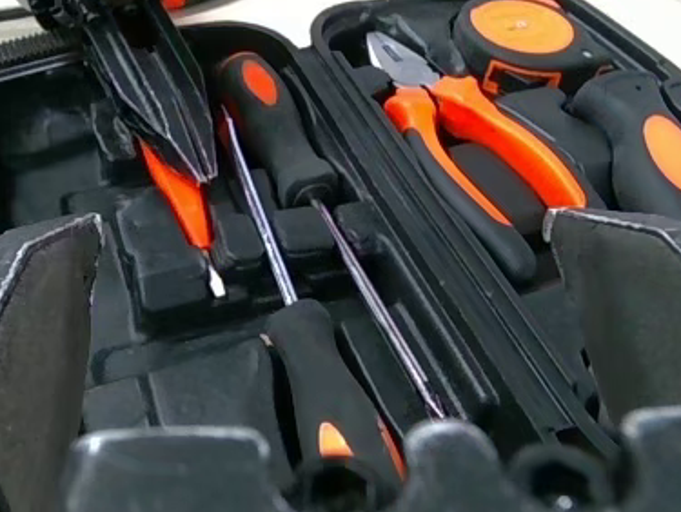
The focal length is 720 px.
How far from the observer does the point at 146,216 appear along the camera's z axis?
244mm

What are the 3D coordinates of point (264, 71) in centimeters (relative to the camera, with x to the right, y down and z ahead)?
(-3.2, -7.6, 29.3)

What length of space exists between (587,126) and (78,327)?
0.245 metres

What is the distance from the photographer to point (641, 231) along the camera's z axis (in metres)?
0.081

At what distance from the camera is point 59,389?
0.077 m

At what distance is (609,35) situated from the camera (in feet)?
1.092

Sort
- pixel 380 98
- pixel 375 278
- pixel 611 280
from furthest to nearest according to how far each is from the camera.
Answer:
1. pixel 380 98
2. pixel 375 278
3. pixel 611 280

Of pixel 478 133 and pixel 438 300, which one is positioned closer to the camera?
pixel 438 300

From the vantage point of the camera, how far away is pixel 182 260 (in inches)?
9.13

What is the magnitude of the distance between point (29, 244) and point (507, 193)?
21.3 centimetres

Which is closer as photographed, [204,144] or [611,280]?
[611,280]

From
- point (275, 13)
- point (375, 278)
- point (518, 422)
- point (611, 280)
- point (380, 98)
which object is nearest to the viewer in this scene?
point (611, 280)

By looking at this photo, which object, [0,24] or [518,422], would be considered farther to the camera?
[0,24]

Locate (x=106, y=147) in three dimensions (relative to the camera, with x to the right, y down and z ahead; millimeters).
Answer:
(-90, -42, 269)

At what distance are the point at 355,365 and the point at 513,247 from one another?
0.064 m

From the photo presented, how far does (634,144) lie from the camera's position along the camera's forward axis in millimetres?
268

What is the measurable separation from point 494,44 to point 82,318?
0.870 feet

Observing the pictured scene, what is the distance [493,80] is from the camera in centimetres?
31.8

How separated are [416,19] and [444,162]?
0.107 meters

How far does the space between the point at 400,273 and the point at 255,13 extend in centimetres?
21.7

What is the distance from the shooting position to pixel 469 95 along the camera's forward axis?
292 mm

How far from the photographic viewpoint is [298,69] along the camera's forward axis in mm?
299

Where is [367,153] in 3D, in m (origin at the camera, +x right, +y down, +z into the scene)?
(0.010, -0.038, 0.263)
